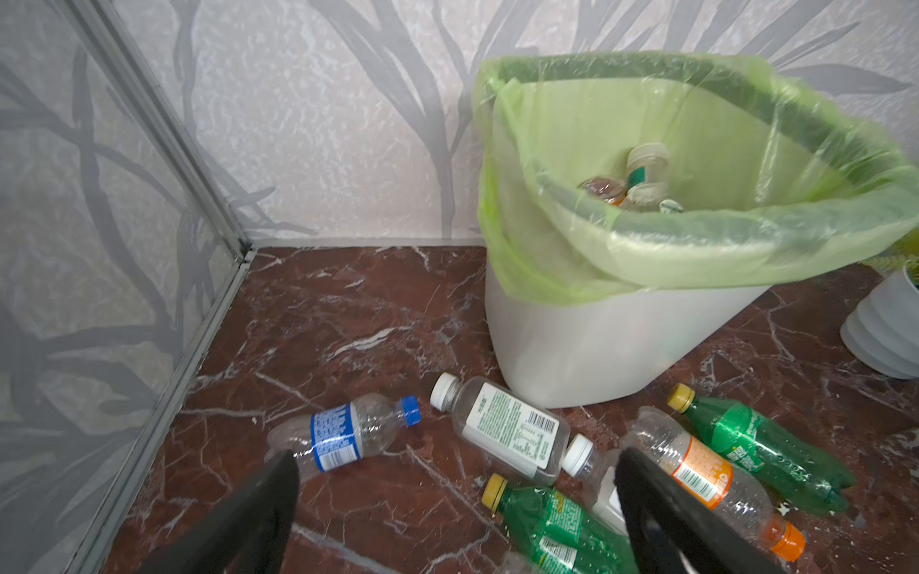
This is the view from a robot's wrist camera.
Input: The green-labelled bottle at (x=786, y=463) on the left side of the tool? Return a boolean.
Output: False
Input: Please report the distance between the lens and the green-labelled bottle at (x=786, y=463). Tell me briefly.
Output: Roughly 32.8 cm from the viewpoint.
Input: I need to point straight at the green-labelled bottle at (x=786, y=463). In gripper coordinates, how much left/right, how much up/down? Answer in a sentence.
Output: Move 33.8 cm to the right and 21.0 cm down.
